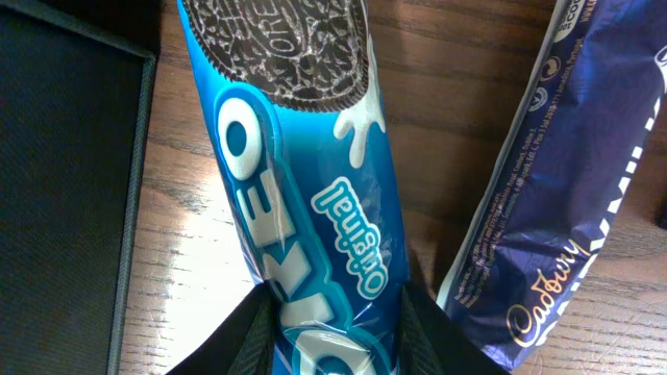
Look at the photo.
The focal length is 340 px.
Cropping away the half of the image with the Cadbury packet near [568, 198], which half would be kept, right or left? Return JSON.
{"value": "left"}

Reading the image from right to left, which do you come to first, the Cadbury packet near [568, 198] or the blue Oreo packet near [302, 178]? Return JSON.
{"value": "the Cadbury packet"}

